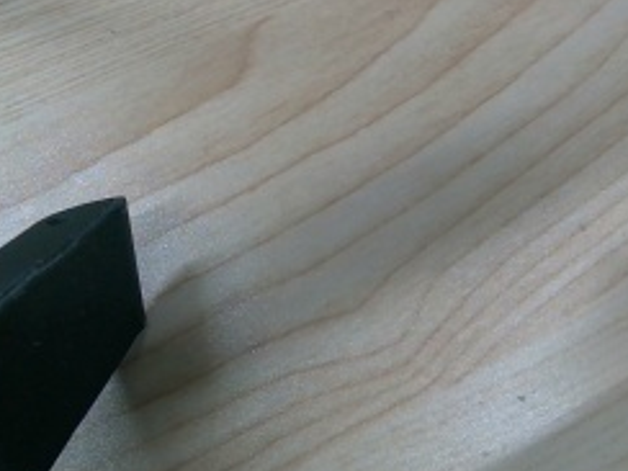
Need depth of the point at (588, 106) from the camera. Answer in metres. Roughly 0.145 m from the viewpoint.
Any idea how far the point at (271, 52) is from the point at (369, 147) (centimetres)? They're about 4.1 cm apart.
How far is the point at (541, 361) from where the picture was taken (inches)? 5.0 in, roughly.
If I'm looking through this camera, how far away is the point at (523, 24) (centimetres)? 15.3 cm from the camera.
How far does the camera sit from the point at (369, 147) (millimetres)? 146 mm.
